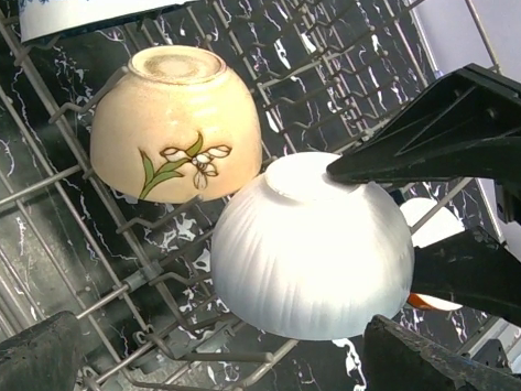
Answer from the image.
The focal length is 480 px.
the tan bowl at column 176, row 142 lateral position vs fingertips (metres; count right as positive): -0.027
the tan bowl at column 176, row 142 forward distance from tips along the tool axis (metres): 0.143
